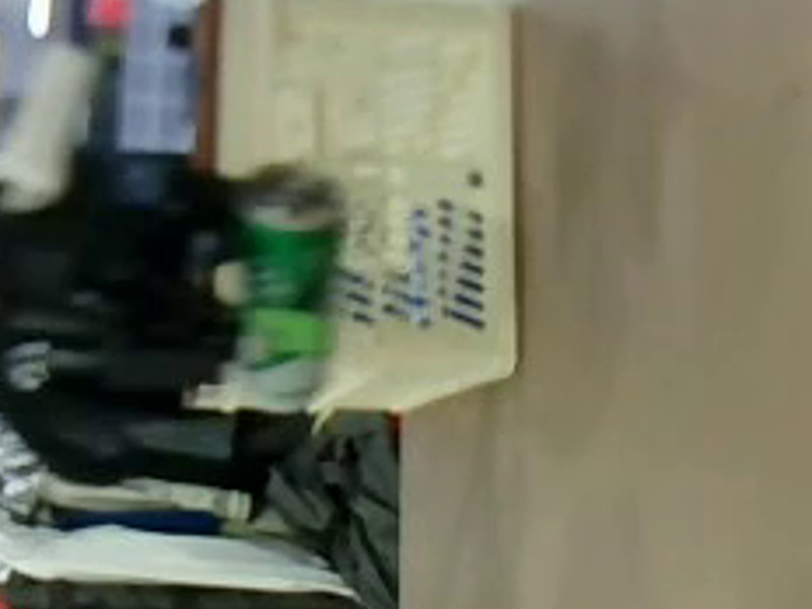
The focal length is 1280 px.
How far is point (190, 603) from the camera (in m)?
2.045
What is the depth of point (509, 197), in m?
0.831
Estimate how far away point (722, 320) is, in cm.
52.0
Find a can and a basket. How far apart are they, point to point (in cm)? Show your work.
Can: pixel (292, 208), depth: about 67.3 cm
Basket: pixel (376, 92), depth: about 81.2 cm
Offset in the image plane: about 10.4 cm
Depth offset = 81.2 - 67.3 = 13.9 cm
Total distance = sqrt(offset in the image plane^2 + depth offset^2) = sqrt(10.4^2 + 13.9^2) = 17.4 cm
